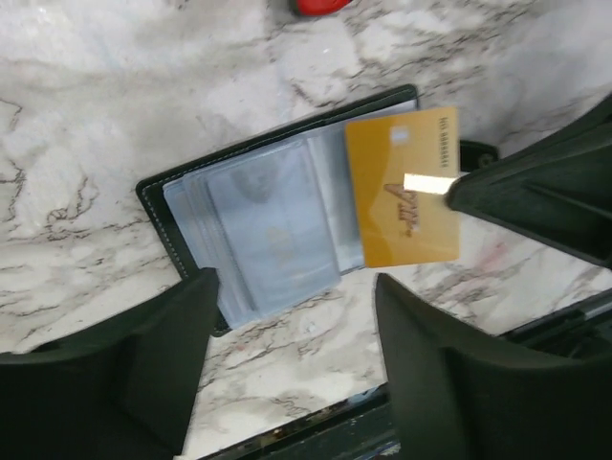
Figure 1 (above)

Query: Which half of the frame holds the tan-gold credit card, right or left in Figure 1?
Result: right
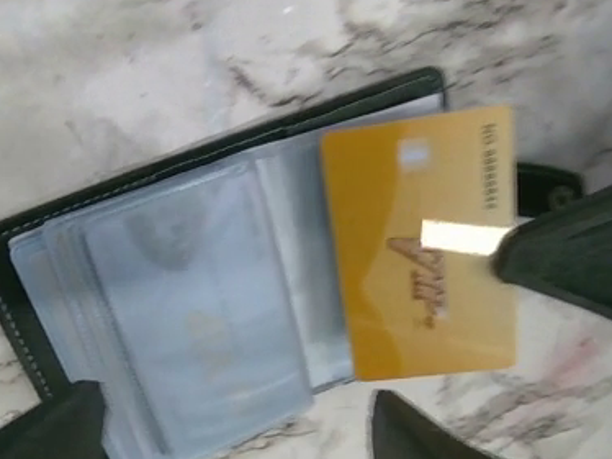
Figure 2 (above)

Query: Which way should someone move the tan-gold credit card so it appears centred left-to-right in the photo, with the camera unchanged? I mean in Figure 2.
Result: left
